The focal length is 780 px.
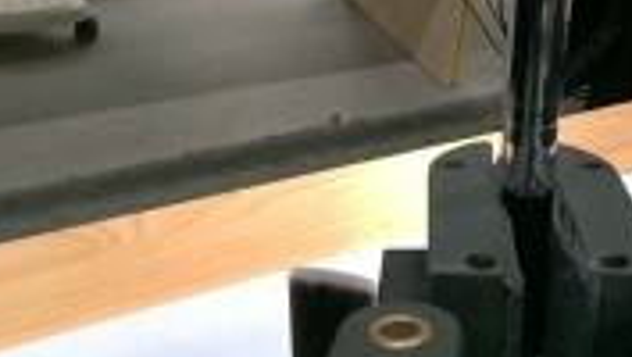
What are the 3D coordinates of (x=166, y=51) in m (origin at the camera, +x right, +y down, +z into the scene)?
(-0.339, -0.295, 1.868)

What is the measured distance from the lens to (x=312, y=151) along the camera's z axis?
156.3 centimetres

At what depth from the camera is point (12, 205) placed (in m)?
1.401

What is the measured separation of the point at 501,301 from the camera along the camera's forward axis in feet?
0.256

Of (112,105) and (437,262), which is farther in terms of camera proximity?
(112,105)

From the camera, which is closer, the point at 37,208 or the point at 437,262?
the point at 437,262

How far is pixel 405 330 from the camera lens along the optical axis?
0.235 feet

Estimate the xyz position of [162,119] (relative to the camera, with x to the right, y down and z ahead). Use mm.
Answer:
(-302, -120, 1634)

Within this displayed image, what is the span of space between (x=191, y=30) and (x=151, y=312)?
1.659 metres

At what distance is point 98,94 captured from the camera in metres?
1.699

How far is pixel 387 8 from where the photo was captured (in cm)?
197.7

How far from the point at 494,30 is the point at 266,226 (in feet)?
4.731

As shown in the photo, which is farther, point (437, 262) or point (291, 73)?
point (291, 73)

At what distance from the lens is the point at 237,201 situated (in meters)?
0.477

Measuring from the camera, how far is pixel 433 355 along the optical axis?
2.62 inches

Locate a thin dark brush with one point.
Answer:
[540, 5]

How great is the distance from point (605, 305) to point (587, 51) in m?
1.549

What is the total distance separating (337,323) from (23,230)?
123.4 centimetres
